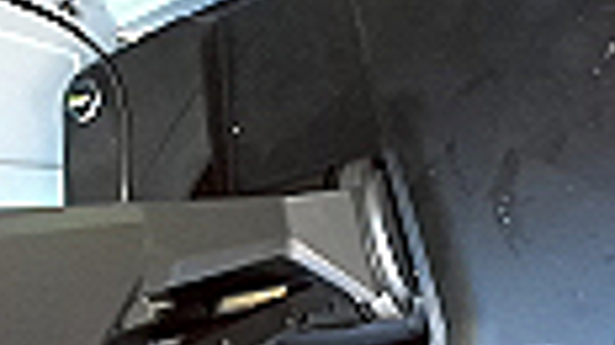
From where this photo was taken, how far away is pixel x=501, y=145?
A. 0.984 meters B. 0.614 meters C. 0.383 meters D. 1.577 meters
C
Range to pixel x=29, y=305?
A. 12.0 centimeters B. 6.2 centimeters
A
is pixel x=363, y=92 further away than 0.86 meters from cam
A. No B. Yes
A
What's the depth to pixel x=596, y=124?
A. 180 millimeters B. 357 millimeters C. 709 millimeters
B
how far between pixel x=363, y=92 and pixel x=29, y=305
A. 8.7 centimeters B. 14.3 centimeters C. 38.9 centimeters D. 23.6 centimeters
C
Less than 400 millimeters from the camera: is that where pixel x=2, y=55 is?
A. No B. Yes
A
